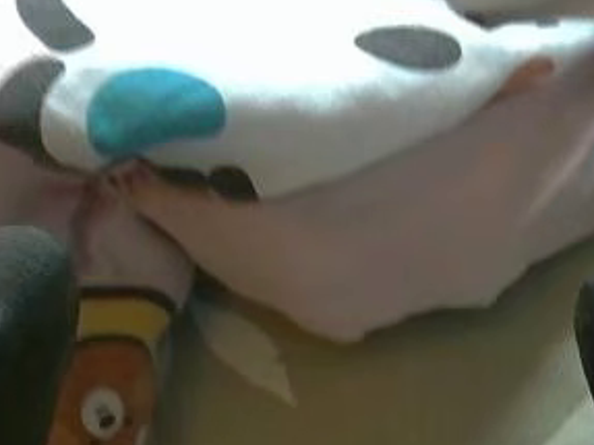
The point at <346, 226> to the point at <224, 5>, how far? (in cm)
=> 6.2
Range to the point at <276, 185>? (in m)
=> 0.191
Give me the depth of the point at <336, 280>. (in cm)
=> 21.6
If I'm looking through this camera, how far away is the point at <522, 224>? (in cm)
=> 22.3
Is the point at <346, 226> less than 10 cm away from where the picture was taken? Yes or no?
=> no
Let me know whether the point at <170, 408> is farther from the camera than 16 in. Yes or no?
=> no
